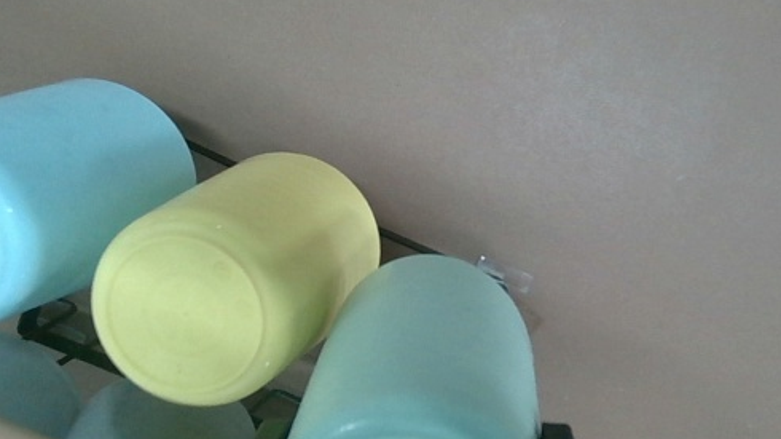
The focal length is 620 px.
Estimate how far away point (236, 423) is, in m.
0.26
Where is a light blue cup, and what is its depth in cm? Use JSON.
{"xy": [54, 165], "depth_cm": 17.8}
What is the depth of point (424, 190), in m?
0.33
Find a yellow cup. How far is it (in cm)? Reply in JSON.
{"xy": [222, 284], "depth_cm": 16.7}
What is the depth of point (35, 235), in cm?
16.7
